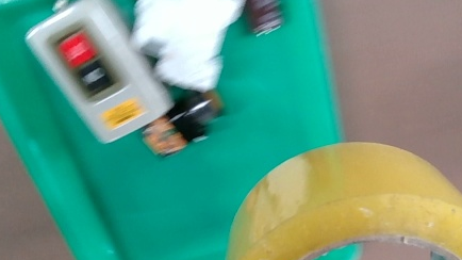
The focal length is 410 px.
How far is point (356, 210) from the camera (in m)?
0.124
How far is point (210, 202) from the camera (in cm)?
40.5
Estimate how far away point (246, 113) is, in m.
0.371
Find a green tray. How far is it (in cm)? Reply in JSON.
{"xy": [142, 217], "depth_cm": 40.5}
